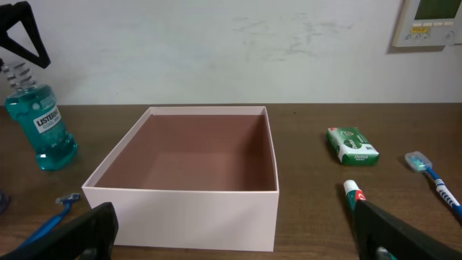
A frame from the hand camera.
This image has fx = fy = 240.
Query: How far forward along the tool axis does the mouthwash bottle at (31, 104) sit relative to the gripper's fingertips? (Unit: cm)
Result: 26.5
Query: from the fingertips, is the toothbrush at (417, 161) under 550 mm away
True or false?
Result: True
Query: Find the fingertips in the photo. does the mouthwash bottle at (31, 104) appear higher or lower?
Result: Higher
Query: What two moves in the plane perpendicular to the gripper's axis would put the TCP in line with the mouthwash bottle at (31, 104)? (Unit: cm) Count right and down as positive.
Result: (-30.5, 4.2)
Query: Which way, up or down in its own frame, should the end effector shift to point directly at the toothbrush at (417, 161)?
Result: down
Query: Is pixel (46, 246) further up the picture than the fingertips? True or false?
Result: False
